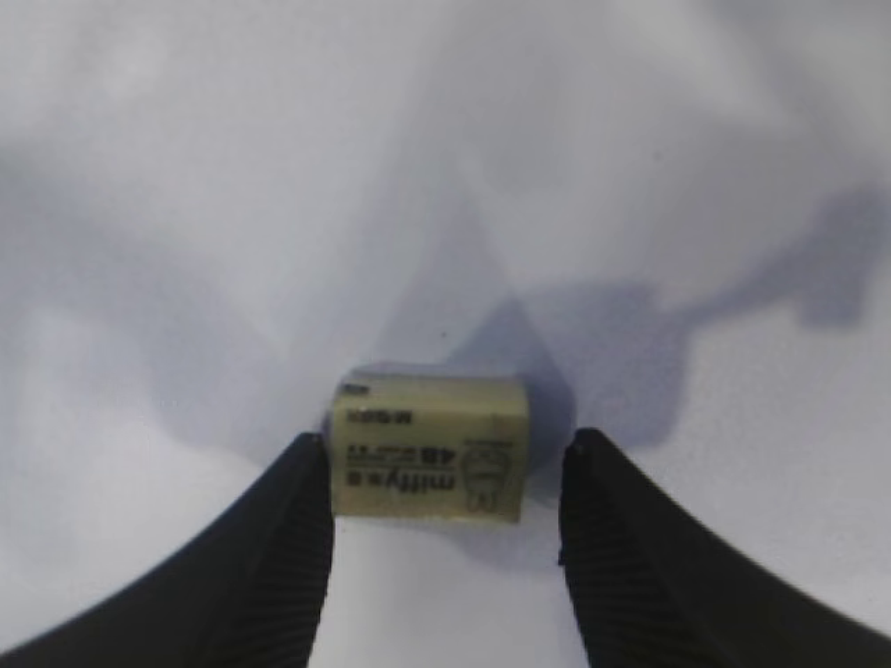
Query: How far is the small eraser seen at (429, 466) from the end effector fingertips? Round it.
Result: roughly 0.01 m
